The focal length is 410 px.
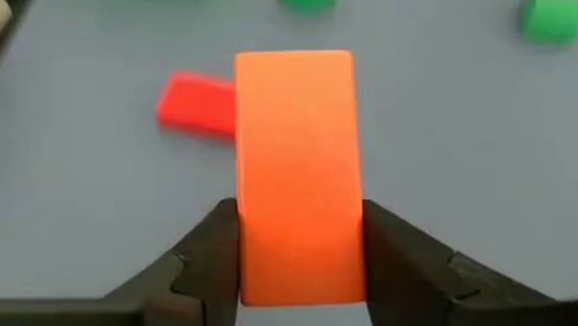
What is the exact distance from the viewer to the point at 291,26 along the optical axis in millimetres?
267

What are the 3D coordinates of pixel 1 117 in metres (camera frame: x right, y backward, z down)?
(-0.171, -0.225, -0.027)

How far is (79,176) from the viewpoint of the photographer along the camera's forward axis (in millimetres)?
210

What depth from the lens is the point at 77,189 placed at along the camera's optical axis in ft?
0.675

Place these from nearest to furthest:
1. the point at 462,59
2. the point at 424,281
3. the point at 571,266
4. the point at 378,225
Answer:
the point at 424,281 → the point at 378,225 → the point at 571,266 → the point at 462,59

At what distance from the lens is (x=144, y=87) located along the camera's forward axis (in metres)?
0.239

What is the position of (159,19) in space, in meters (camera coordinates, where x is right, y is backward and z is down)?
(-0.089, -0.267, -0.098)

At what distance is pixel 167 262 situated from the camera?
2.69 inches

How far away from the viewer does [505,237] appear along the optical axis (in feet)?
0.675

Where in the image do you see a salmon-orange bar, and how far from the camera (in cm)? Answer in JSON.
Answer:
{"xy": [297, 173], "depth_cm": 9.1}

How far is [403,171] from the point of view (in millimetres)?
220

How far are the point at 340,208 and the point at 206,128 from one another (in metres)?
0.141

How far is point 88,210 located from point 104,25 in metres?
0.134

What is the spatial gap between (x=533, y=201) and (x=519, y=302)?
0.599 ft

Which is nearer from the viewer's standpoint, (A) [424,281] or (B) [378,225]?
(A) [424,281]

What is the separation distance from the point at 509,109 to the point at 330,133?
192 mm

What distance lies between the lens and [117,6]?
271 mm

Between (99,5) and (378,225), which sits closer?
(378,225)
